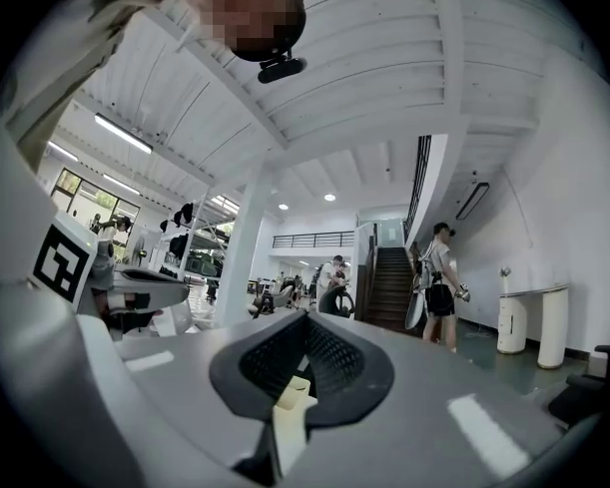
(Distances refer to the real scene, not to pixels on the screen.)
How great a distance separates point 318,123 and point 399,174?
5787 millimetres

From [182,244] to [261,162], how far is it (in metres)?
1.466

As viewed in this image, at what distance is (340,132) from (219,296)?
2.229 m

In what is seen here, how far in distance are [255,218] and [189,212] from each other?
0.807 metres

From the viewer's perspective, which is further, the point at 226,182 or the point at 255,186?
the point at 226,182

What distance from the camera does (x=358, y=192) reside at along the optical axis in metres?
6.723

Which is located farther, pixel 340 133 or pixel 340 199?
pixel 340 199

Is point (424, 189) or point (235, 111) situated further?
point (424, 189)

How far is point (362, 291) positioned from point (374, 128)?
2.489 metres

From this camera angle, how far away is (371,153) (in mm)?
4834

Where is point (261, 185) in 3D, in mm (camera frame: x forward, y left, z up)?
(1854, 582, 773)

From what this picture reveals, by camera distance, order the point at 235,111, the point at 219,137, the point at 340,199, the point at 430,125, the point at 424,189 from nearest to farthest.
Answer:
the point at 430,125
the point at 235,111
the point at 219,137
the point at 424,189
the point at 340,199

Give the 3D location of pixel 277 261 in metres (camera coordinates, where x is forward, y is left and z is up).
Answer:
(7.519, 1.416, -0.914)

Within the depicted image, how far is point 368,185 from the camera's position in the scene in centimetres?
653.4

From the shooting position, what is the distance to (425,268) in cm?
138.5

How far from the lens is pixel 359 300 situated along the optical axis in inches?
100.17

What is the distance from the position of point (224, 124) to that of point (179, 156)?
1352 millimetres

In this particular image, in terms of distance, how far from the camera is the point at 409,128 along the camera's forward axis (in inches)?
41.72

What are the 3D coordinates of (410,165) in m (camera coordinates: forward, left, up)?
(4.787, -4.227, 3.134)

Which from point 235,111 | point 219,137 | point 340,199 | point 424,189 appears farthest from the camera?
point 340,199

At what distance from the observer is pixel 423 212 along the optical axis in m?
2.589

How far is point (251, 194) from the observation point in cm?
175.0

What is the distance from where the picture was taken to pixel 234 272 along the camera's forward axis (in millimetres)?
1511
